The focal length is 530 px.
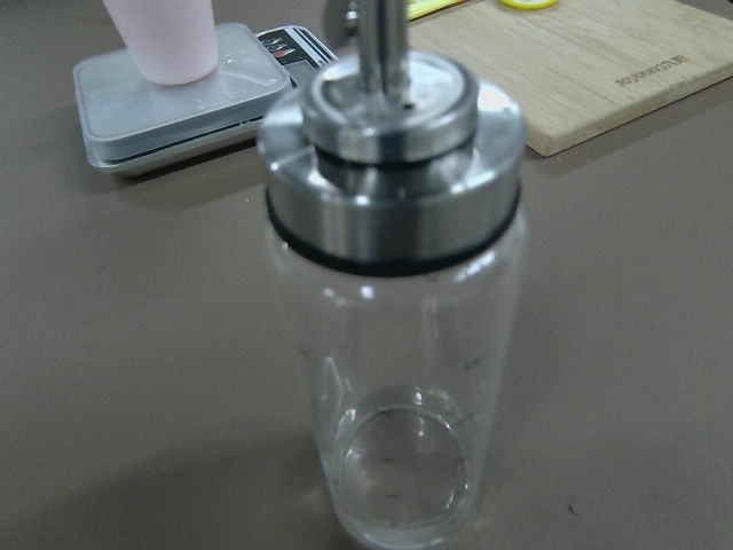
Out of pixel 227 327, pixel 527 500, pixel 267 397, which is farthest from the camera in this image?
pixel 227 327

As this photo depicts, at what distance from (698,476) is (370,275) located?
178mm

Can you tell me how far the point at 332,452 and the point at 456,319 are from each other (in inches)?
2.83

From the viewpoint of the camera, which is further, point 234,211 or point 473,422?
point 234,211

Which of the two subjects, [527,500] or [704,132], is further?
[704,132]

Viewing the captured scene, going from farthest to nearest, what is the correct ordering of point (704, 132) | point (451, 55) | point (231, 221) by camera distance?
point (451, 55)
point (704, 132)
point (231, 221)

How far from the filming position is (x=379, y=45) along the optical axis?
113 mm

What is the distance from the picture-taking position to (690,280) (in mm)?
278

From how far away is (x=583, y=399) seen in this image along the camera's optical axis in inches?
9.35

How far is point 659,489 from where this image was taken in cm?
20.8

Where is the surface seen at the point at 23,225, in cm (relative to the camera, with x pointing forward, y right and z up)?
(35.2, -22.9, 3.2)

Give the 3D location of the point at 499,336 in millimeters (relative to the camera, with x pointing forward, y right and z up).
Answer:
(151, 38, -18)

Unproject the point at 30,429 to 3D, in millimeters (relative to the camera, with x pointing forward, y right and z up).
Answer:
(248, -159, -73)

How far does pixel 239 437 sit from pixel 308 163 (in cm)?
16.1

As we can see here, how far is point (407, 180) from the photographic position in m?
0.113

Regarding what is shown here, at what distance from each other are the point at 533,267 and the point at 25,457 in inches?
10.49

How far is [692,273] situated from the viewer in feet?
0.924

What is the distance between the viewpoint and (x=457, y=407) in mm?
155

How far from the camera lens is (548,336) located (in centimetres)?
26.2

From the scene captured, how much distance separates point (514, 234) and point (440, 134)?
0.044 m

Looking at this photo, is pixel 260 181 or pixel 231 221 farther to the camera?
pixel 260 181

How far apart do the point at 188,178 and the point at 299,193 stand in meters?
0.285

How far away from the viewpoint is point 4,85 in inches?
19.61
